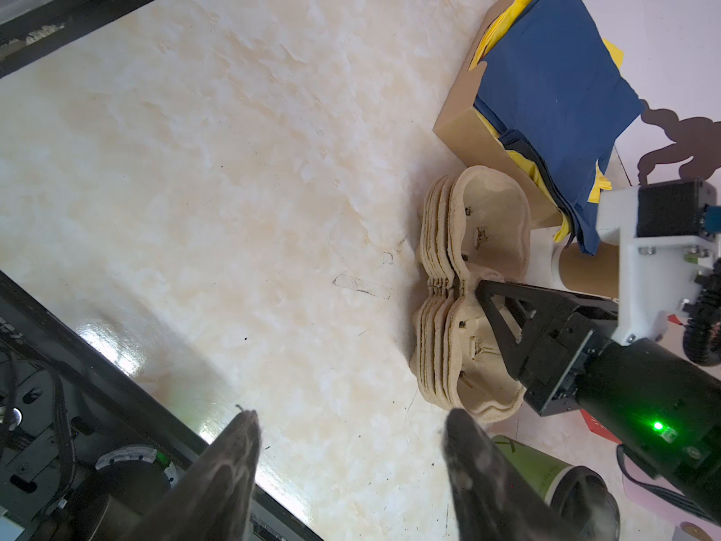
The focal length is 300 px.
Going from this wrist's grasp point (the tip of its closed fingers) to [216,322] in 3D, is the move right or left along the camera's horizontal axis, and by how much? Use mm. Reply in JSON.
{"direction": "left", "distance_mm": 118}

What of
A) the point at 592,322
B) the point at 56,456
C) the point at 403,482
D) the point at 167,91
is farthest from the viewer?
the point at 403,482

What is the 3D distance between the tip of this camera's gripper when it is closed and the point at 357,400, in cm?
23.0

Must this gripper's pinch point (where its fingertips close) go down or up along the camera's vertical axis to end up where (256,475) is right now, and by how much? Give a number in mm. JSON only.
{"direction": "down", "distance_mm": 121}

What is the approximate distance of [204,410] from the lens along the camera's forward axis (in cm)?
25.1

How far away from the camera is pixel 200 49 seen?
0.797 ft

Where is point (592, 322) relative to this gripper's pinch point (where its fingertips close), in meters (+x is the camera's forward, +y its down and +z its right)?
(0.079, -0.020, 0.133)

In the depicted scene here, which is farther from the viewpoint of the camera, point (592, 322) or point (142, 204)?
point (142, 204)

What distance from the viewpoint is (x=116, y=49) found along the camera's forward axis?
8.58 inches

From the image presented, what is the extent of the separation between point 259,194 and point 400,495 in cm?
32.7

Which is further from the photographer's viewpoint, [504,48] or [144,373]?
[504,48]

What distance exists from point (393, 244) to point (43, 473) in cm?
31.6

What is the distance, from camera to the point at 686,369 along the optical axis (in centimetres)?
16.8

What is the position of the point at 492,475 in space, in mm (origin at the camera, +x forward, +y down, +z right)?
(70, 43, 29)

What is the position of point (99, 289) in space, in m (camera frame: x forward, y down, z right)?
(0.217, 0.013, -0.194)

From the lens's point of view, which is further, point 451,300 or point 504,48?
point 504,48

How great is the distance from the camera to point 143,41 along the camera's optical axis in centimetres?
22.5

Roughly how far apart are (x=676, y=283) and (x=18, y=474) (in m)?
0.410

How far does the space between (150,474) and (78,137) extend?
220 millimetres

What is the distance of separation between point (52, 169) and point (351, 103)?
0.251 m

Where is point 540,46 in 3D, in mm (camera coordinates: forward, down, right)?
(373, -260, 222)

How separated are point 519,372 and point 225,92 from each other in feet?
1.021

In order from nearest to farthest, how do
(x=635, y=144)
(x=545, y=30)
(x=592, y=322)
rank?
(x=592, y=322), (x=545, y=30), (x=635, y=144)

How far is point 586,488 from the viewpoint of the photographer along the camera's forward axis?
290 millimetres

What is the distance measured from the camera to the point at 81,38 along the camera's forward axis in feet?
0.687

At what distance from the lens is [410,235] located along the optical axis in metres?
0.340

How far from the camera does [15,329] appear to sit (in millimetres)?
196
